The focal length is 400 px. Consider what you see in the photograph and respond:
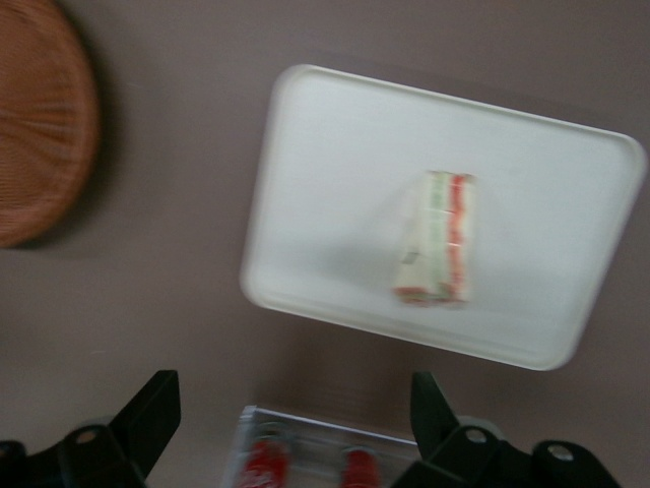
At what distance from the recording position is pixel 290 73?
1.320ft

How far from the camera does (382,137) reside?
407mm

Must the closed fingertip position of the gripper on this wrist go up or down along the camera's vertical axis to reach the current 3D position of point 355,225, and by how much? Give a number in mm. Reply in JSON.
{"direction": "up", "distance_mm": 79}

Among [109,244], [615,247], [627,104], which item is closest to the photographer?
[627,104]

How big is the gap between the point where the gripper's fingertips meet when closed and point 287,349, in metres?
0.319

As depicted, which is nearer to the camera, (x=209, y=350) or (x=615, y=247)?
(x=615, y=247)

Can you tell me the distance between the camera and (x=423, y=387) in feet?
0.427

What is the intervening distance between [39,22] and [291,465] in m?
0.571

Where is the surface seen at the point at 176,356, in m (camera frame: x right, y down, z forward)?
(-0.189, 0.133, 0.489)

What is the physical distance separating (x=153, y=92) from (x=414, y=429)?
423 mm

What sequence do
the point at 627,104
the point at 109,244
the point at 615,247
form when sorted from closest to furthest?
the point at 627,104 < the point at 615,247 < the point at 109,244

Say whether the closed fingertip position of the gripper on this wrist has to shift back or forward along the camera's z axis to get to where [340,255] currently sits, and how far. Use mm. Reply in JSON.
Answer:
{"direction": "forward", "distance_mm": 275}

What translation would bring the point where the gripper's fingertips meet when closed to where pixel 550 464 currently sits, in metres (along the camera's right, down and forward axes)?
(0.064, -0.002, -0.072)

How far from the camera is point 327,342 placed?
1.529 feet

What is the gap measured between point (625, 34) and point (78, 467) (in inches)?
19.86

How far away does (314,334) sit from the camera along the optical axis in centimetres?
46.6

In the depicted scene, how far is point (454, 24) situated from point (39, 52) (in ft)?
1.409

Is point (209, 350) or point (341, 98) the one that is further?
point (209, 350)

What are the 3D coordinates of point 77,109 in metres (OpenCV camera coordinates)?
(-0.243, -0.136, 0.381)

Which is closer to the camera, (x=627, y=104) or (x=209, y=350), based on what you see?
(x=627, y=104)

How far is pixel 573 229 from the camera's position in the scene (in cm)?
41.0

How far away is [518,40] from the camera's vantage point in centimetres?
37.8

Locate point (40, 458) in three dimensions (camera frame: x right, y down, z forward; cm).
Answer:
(-7.6, 5.5, 10.4)

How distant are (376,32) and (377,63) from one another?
0.096 ft

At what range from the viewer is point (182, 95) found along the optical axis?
0.418 m

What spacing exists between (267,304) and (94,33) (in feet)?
1.123

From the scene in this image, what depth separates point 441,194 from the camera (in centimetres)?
41.4
